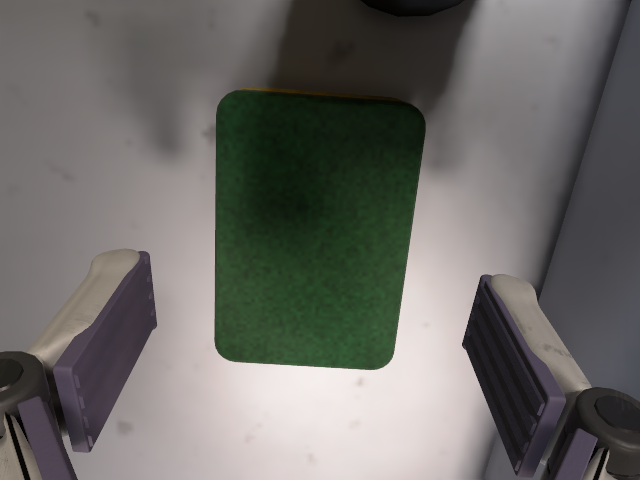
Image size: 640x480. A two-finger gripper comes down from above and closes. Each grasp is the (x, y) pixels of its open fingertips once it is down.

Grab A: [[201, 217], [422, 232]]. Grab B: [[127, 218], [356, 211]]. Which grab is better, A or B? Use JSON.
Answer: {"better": "A", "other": "finger_hits_object"}

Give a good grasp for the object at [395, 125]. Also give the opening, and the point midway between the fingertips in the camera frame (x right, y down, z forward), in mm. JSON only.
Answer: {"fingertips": [[195, 214], [428, 230]], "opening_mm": 88, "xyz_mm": [-3, -6, 188]}

